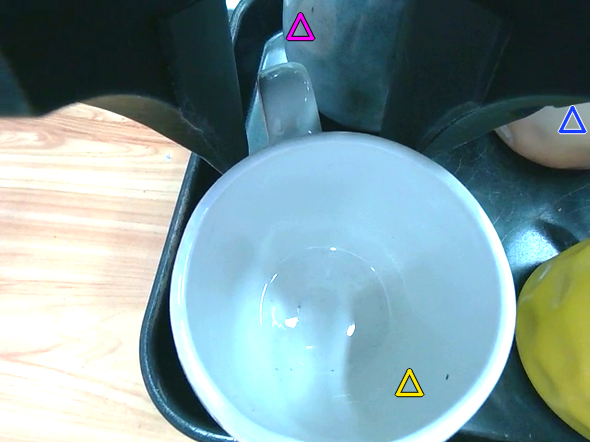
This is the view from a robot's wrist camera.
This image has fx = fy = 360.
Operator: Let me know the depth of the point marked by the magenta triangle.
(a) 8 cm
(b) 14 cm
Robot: b
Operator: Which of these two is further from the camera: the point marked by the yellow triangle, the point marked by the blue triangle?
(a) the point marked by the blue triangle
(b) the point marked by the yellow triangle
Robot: a
